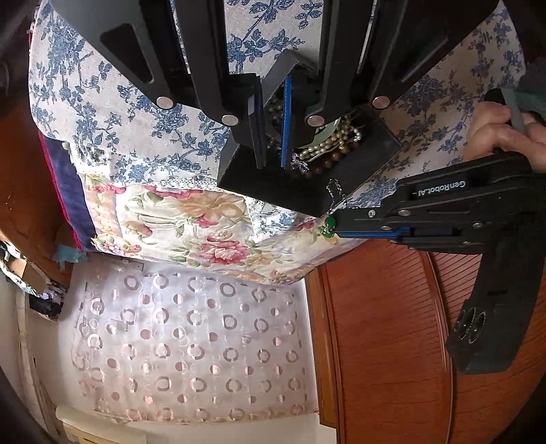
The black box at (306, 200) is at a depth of 23.7 centimeters.
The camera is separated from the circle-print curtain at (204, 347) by 151.4 centimeters.
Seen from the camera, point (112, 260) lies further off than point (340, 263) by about 23.9 centimeters.
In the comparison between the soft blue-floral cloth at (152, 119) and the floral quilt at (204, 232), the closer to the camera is the soft blue-floral cloth.
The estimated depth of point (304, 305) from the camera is 220.2 centimeters.
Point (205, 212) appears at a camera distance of 76.1 centimeters.
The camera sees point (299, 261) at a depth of 115.7 centimeters.
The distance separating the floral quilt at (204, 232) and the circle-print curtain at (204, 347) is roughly 130.9 centimeters.
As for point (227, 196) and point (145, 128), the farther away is point (227, 196).
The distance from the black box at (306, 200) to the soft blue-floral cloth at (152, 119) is 19.0 centimeters.
